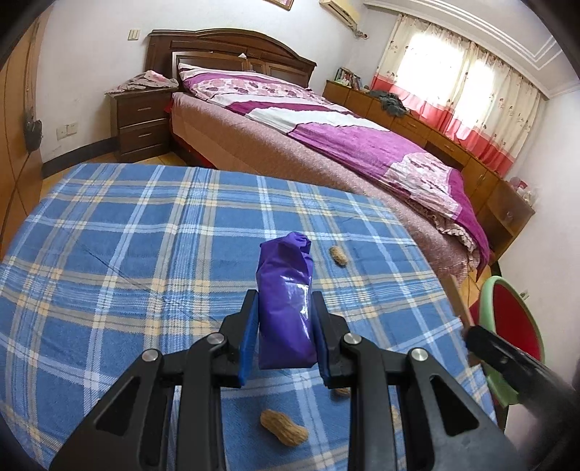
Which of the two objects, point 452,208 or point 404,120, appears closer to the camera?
point 452,208

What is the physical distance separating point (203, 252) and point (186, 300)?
5.3cm

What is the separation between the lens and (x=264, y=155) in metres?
0.852

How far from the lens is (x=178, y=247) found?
19.0cm

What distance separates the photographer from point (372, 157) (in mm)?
728

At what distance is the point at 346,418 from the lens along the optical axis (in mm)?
118

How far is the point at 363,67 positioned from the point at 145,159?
330.8cm

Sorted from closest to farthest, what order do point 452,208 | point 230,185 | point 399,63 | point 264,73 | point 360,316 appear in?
point 360,316 → point 230,185 → point 452,208 → point 264,73 → point 399,63

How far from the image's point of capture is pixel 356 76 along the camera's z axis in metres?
2.645

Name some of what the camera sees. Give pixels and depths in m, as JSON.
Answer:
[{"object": "table", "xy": [109, 254], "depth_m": 0.156}, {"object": "bed", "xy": [326, 152], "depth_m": 0.773}, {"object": "whole peanut", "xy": [285, 428], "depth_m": 0.097}, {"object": "purple wrapper roll", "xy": [285, 290], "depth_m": 0.111}]

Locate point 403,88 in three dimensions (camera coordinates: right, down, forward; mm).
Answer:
(1676, -2199, 2351)

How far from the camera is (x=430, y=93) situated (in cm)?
212.6

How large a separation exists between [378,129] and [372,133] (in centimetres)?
36.7

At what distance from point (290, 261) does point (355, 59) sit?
3921mm

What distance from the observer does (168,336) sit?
130 millimetres

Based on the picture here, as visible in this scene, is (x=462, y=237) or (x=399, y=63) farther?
(x=399, y=63)

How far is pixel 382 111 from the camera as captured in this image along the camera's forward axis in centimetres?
244.1

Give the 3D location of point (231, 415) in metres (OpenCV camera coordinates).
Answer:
(-0.035, 0.110, 0.105)
